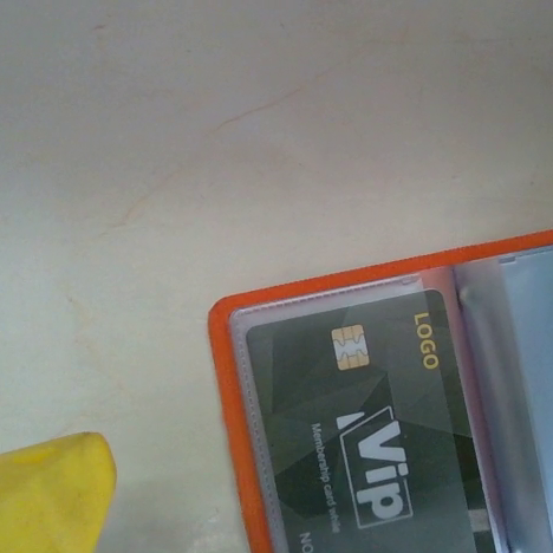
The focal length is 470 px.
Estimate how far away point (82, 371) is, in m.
0.128
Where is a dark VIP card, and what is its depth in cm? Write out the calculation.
Position in the image: (378, 487)
Opposite edges: (272, 466), (467, 426)
Size in pixels = √((467 - 272)² + (466 - 426)²) = 199 px
Actual size ≈ 5.5 cm
Distance = focal length · actual size / size in pixels = 470 · 5.5 / 199 = 13.0 cm
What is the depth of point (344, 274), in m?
0.135
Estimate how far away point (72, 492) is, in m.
0.082
